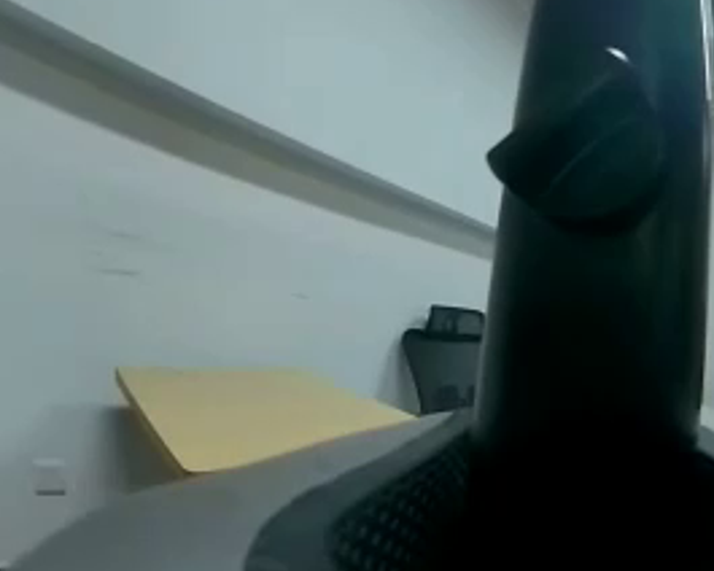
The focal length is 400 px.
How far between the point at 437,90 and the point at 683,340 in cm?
202.7

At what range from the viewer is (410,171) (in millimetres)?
1811

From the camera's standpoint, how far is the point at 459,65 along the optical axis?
1895 mm

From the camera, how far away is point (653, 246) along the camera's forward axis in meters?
0.060

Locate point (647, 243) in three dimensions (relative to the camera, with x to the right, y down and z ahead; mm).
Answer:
(51, -6, 60)

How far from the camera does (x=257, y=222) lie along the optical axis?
1461mm

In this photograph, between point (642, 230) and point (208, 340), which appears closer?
point (642, 230)

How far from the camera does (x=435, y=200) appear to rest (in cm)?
192.8

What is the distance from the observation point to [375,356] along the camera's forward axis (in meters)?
1.851

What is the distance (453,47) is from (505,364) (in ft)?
7.160

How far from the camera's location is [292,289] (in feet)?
5.181

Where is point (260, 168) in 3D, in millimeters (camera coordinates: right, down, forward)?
(-338, -378, 1435)

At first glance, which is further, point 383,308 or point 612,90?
point 383,308

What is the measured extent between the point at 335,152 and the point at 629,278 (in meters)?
1.590

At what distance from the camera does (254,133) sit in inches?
54.82

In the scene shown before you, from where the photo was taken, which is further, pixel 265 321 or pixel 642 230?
pixel 265 321

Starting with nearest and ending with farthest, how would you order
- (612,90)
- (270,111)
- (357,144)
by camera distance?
(612,90)
(270,111)
(357,144)

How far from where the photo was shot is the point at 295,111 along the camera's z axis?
4.718 ft

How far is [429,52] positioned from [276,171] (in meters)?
0.952

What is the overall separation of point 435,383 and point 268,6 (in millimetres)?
1644

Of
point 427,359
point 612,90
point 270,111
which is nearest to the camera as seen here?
point 612,90

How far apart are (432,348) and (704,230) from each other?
6.240ft

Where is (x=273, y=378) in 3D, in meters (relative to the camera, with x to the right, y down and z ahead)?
(-0.275, 0.297, 1.435)
